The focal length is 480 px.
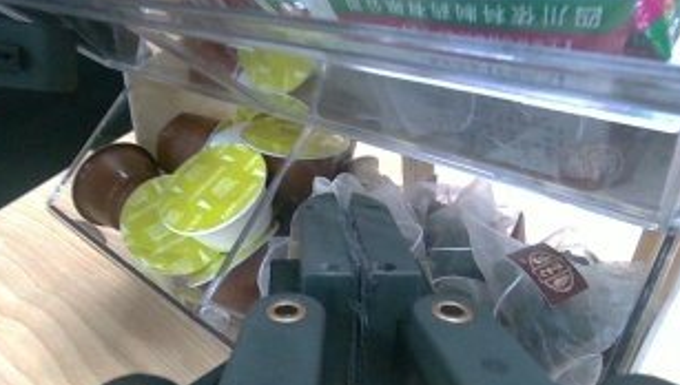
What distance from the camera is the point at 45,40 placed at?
16.9 centimetres

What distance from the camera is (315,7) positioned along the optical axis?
11.4cm

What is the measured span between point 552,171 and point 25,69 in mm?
180

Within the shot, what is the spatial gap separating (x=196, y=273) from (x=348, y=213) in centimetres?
12.0

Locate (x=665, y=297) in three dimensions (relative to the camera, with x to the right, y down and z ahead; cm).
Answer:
(8.5, 2.8, 13.3)

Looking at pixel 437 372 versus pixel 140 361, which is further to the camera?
pixel 140 361

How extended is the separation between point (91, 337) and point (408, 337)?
25.7 cm

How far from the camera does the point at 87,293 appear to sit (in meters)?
0.300

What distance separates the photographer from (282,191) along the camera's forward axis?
207mm

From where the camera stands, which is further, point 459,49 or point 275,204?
point 275,204

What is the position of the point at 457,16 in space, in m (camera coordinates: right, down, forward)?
(0.022, -0.034, 0.096)

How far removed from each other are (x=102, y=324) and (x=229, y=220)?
5.62 inches

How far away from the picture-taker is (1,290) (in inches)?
12.19

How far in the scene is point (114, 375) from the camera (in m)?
0.249

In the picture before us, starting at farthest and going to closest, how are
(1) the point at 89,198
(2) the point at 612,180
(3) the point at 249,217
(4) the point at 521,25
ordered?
(1) the point at 89,198
(3) the point at 249,217
(2) the point at 612,180
(4) the point at 521,25

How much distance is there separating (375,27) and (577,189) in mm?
68

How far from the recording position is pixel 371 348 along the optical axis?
8.1 cm

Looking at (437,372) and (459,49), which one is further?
(459,49)

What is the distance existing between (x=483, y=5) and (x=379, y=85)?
0.056 meters

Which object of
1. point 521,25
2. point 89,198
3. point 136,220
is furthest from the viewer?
point 89,198

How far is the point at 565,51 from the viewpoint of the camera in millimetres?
87

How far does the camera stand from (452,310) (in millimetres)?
74

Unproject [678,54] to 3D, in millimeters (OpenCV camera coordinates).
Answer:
(59, -24, 90)
